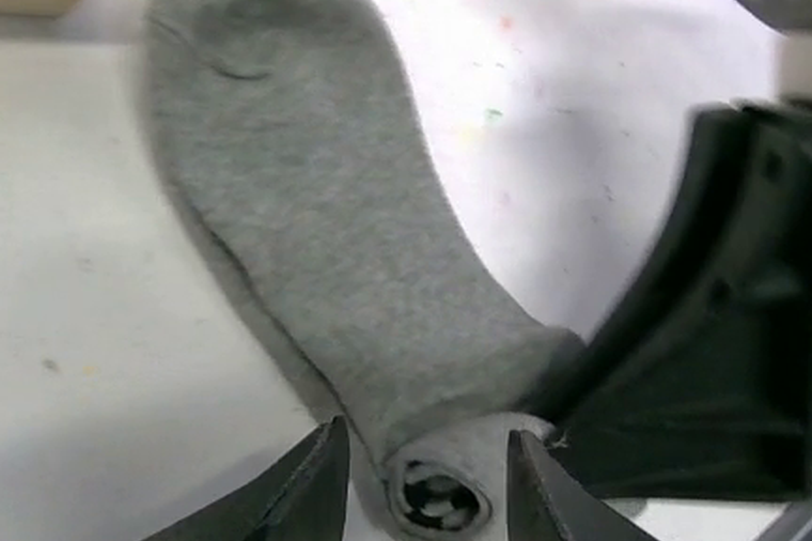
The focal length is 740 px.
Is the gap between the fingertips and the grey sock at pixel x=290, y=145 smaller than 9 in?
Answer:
yes
